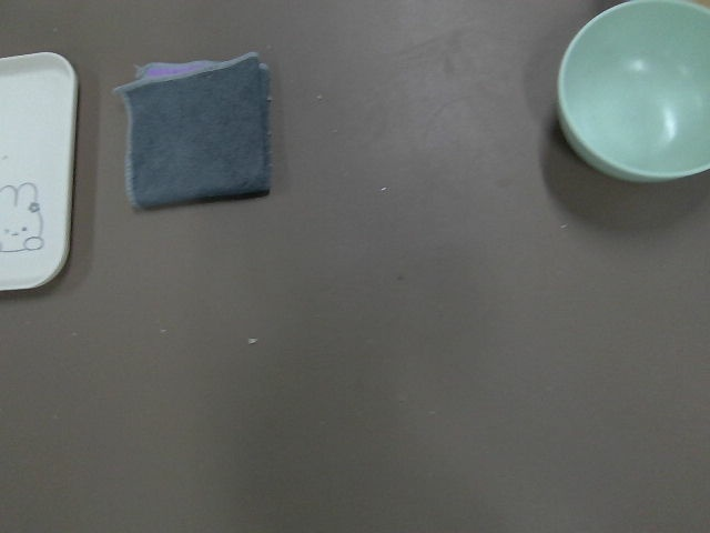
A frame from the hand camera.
Query: Find the distance between pixel (x=212, y=469) and the camera. Answer in cm. Number only.
Result: 40.2
Query: distance camera pixel (x=617, y=352)
Answer in cm. Number only.
Result: 38.3
Query: Pick the nearer of pixel (x=172, y=50) and pixel (x=191, y=446).
Result: pixel (x=191, y=446)
Query: What's the depth of pixel (x=234, y=273) in this frame (cm)? Number only.
Result: 42.9
